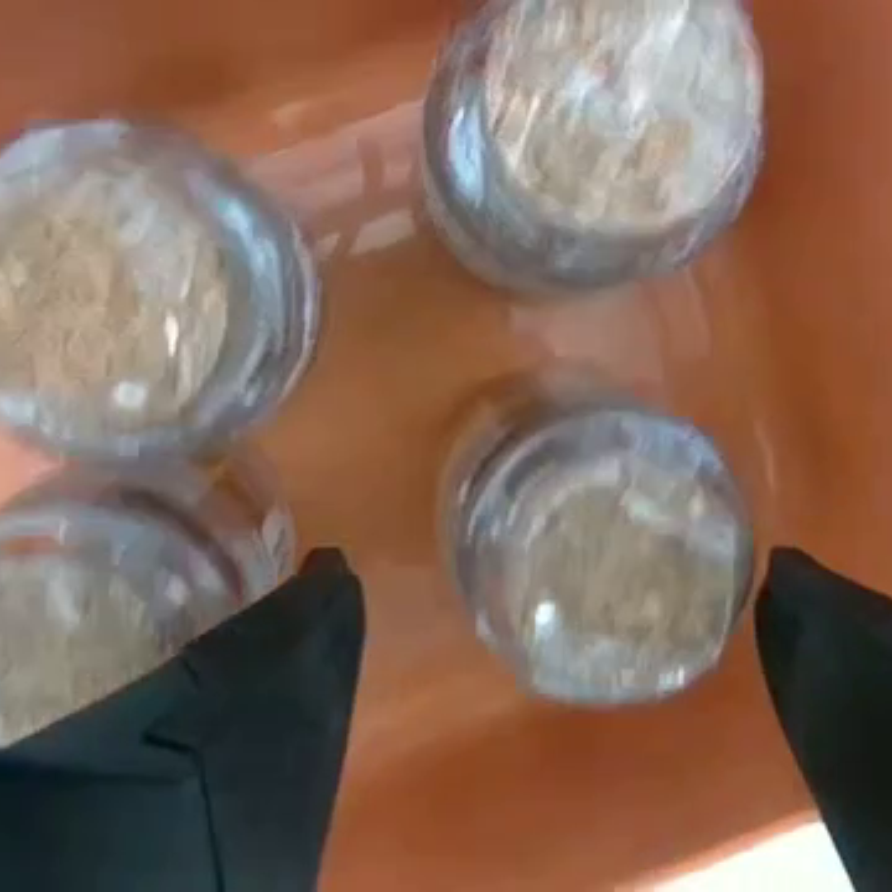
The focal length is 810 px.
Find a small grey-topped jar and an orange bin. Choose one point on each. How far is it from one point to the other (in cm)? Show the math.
Small grey-topped jar: at (593, 509), depth ≈ 9.4 cm
Orange bin: at (804, 343), depth ≈ 13.6 cm
Gap across the image ≈ 4.9 cm
Depth gap = 13.6 − 9.4 = 4.2 cm
Straight-line distance = √(gap across the image² + depth gap²) = √(4.9² + 4.2²) = 6.5 cm
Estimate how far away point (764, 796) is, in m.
0.121
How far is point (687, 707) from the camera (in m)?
0.145
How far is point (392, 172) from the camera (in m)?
0.138
